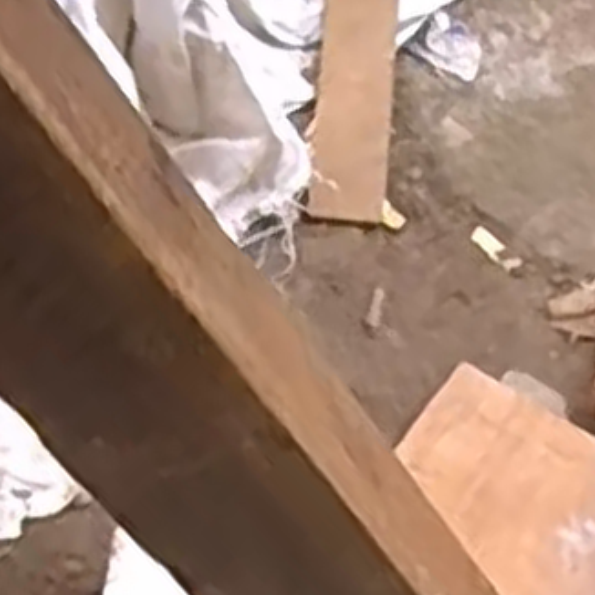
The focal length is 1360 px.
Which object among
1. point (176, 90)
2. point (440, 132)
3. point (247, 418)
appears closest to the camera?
point (247, 418)

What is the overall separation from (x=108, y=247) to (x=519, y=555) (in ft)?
2.253

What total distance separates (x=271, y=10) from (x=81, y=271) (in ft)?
2.960

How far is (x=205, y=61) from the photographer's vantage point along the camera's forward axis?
99.5cm

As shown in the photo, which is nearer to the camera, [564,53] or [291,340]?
[291,340]

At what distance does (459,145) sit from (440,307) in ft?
0.525

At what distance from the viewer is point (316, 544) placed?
0.348m

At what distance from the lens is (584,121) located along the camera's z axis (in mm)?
1130

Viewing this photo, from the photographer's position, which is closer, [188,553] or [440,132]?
[188,553]

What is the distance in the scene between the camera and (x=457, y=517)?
3.042ft

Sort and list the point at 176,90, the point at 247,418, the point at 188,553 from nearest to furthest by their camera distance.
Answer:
the point at 247,418
the point at 188,553
the point at 176,90

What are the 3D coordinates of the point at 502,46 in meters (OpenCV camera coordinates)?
(0.176, -0.215, 1.167)

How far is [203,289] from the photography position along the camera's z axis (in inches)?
12.08

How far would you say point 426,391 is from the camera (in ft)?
3.209

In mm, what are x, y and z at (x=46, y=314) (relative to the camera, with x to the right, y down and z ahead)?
(-53, 4, 286)

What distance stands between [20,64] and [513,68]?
0.937 meters

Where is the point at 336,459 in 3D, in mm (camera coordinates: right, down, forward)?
(9, 39, 341)

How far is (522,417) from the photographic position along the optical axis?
0.962 meters

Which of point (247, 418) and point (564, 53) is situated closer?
point (247, 418)

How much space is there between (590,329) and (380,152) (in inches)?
8.56

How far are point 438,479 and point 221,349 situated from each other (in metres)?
0.650

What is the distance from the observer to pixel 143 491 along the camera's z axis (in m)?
0.337

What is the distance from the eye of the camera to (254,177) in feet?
3.397
